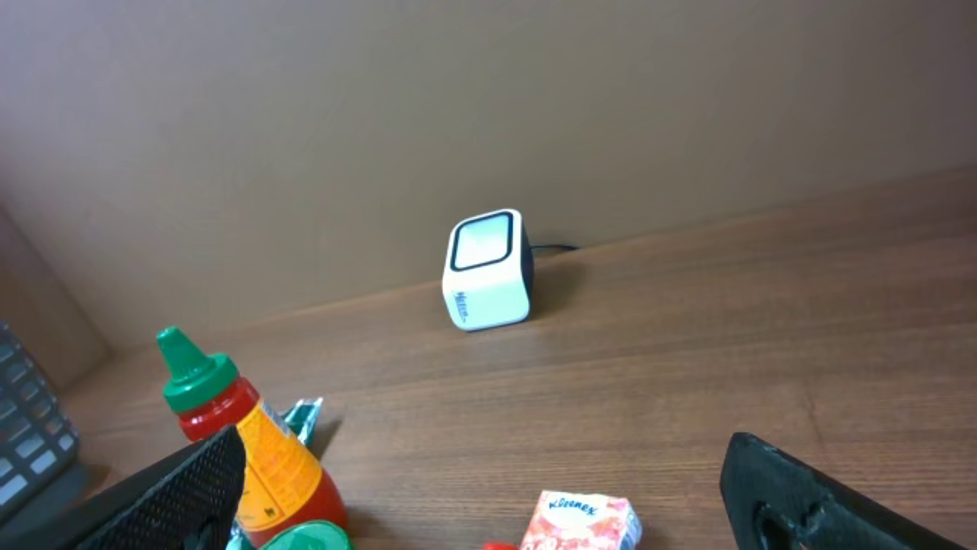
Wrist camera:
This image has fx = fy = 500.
(1) The bottle at (290,497) is the target. How far do I shift sideways and vertically to align? Tell me briefly.
Solution: About 122 millimeters left and 185 millimeters down.
(2) left or right for the green lid at (205,373)
Tell me briefly.
Solution: I'd say left.
(3) How far ahead along the tool axis is the green lid at (205,373) from the TCP? Tell me briefly.
Solution: Roughly 163 millimeters ahead of the tips.
(4) Given the gripper's current pointing direction, how far ahead of the fingertips is the bottle at (290,497)? Tell me briefly.
Solution: About 150 millimeters along the axis.
